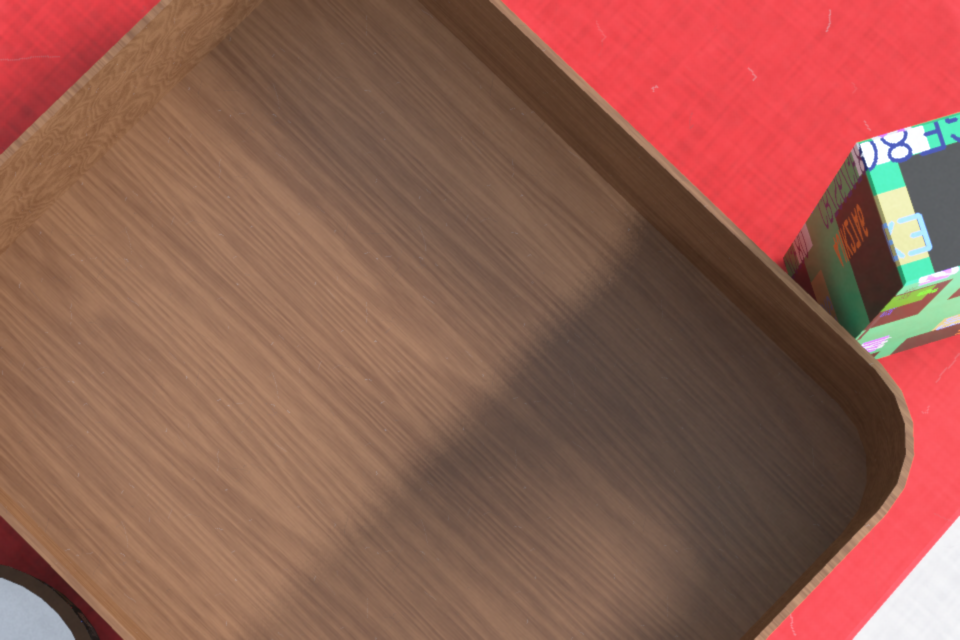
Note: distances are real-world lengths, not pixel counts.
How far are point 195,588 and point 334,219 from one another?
12.5 cm

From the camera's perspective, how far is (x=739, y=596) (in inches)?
34.98

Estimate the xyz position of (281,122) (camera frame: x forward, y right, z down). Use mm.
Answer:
(911, -63, -63)

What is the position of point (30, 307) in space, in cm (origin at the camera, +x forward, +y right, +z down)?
(90.1, -14.2, -0.4)

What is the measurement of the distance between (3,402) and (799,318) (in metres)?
0.251

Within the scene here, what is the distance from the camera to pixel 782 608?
2.682ft

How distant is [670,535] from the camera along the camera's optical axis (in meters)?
0.891

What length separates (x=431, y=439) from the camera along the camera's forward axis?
0.895m

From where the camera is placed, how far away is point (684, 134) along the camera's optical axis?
915mm

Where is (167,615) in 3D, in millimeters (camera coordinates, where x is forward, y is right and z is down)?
(886, -97, 92)

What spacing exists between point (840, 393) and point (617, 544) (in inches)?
3.30

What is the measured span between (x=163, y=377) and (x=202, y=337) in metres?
0.018

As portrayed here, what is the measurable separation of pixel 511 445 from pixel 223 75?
15.1 centimetres

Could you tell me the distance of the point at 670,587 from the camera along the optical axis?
0.889 meters

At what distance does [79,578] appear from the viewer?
0.828 meters

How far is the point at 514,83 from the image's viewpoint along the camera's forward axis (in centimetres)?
90.1

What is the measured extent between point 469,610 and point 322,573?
4.7 cm

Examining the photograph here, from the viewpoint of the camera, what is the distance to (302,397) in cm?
89.7
